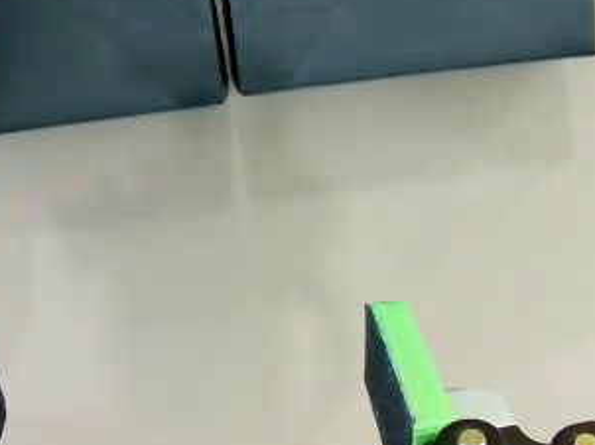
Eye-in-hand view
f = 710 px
Query: From where this photo was taken, how far away is the spot at pixel <330, 197>, in cm?
Result: ~45.0 centimetres
Query: Between the spot at pixel <590, 44> and the spot at pixel <584, 432>, which is nearer the lens?
Result: the spot at pixel <584, 432>
Query: How far is the spot at pixel <395, 158> from where the picture was taken, in cm?
Result: ~45.1 centimetres
